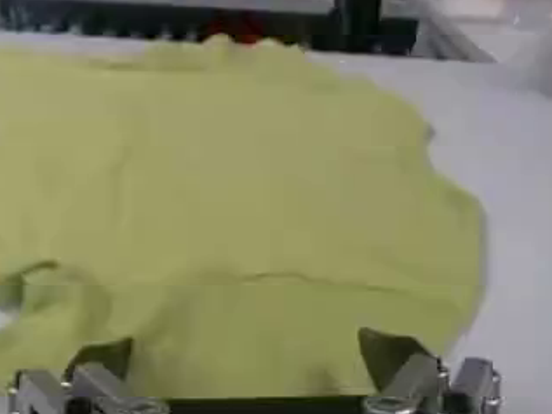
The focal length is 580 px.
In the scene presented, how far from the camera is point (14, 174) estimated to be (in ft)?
1.195

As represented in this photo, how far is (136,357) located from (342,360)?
0.285 ft

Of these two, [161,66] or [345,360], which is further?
[161,66]

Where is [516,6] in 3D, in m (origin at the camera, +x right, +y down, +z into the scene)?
(0.355, -0.298, 0.890)

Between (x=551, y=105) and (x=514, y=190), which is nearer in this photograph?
(x=514, y=190)

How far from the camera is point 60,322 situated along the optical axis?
0.248 meters

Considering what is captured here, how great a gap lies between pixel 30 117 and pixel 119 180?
13.0cm

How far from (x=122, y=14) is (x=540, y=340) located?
147.7cm

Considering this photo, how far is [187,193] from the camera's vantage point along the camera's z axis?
14.30 inches

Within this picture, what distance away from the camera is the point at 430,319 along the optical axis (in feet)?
0.904

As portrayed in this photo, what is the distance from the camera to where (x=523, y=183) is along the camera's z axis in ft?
1.375

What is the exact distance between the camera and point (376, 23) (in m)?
1.272

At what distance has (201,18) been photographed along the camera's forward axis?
151.0 cm

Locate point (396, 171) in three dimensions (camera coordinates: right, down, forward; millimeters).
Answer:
(83, -25, 413)

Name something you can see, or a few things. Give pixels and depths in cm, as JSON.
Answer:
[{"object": "T-shirt", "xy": [143, 174], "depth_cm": 37.9}]

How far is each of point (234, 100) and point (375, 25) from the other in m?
0.856

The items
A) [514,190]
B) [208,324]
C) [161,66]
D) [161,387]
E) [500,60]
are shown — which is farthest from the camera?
[500,60]

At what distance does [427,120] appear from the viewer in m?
0.509
